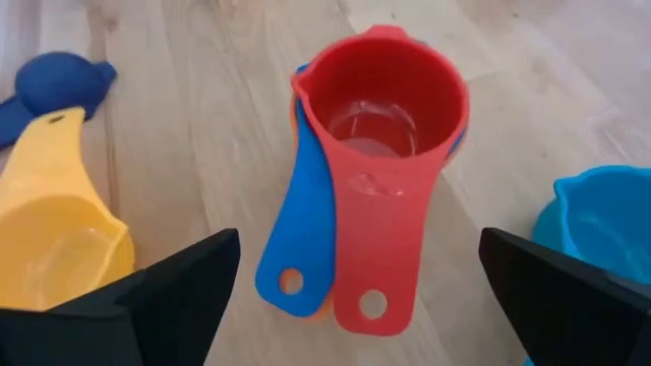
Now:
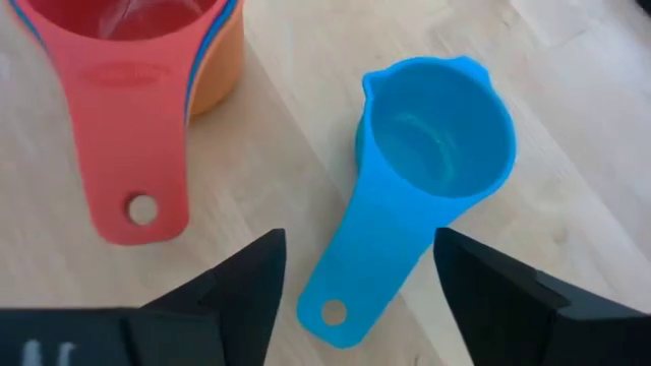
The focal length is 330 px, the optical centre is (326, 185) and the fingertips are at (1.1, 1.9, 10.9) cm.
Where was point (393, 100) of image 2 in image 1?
[582, 204]
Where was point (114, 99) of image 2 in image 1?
[373, 207]
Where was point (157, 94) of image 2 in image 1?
[405, 205]
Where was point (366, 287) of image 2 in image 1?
out of view
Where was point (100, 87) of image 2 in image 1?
[363, 196]
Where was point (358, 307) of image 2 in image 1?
out of view
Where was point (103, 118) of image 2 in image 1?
[363, 222]
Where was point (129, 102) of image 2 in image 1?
[384, 210]
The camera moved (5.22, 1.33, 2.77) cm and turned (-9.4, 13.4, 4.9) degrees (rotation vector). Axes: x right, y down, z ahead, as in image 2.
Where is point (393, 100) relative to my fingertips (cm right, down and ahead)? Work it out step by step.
Match in image 1: (582, 204)
Lens distortion: small
With the camera's turn undone = (582, 204) rotated by (9.4, -13.4, -4.9) degrees = (476, 134)
Disparity in x = 476 − 393 = 83 px
Pixels from centre = 476 − 326 = 150 px
Depth = (focal length × move right − pixels from centre × move ahead) / disparity = (330 × 5.22 − 150 × 2.77) / 83 = (1722.6 − 415.5) / 83 = 1307.1 / 83 = 15.7 cm
Right of the camera = (x − centre x) × depth / focal length = (393 − 326) × 15.7 / 330 = 3.2 cm
Down from the camera = (y − centre y) × depth / focal length = (100 − 185) × 15.7 / 330 = -4.0 cm
Offset = (right, down, depth) − fingertips = (3.2, -4.0, 15.7) − (1.1, 1.9, 10.9) = (2.1, -5.9, 4.8) cm
Would the fingertips close on that exact spot? no
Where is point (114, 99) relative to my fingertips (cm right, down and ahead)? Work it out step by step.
Match in image 1: (373, 207)
Lens distortion: small
With the camera's turn undone = (373, 207) rotated by (9.4, -13.4, -4.9) degrees = (295, 152)
Disparity in x = 295 − 114 = 181 px
Pixels from centre = 295 − 326 = -31 px
Depth = (focal length × move right − pixels from centre × move ahead) / disparity = (330 × 5.22 − (-31) × 2.77) / 181 = (1722.6 − (-85.87)) / 181 = 1808.47 / 181 = 10.0 cm
Right of the camera = (x − centre x) × depth / focal length = (114 − 326) × 10.0 / 330 = -6.4 cm
Down from the camera = (y − centre y) × depth / focal length = (99 − 185) × 10.0 / 330 = -2.6 cm
Offset = (right, down, depth) − fingertips = (-6.4, -2.6, 10.0) − (1.1, 1.9, 10.9) = (-7.5, -4.5, -0.9) cm
Would the fingertips close on that exact spot? no
